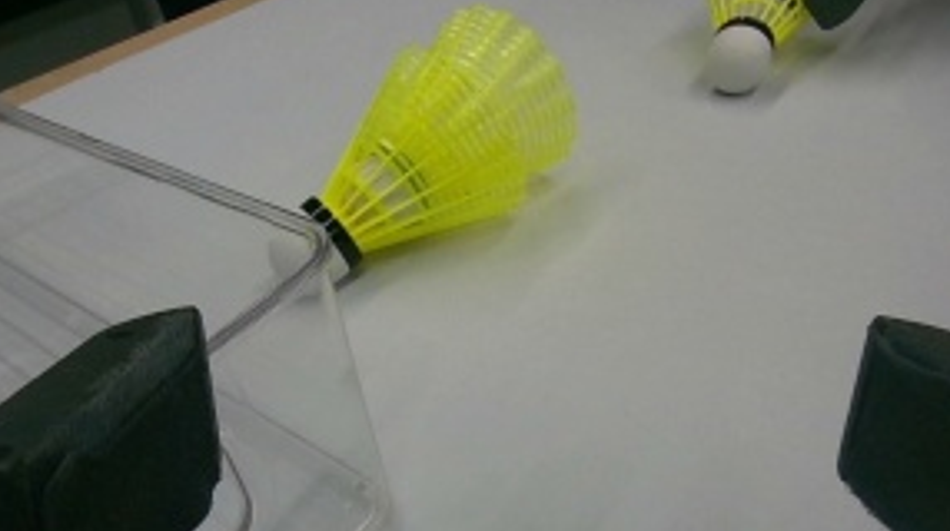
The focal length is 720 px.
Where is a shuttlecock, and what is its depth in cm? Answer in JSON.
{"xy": [466, 131], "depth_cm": 24.2}
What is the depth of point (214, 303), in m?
0.17
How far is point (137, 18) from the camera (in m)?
1.63
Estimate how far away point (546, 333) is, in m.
0.22
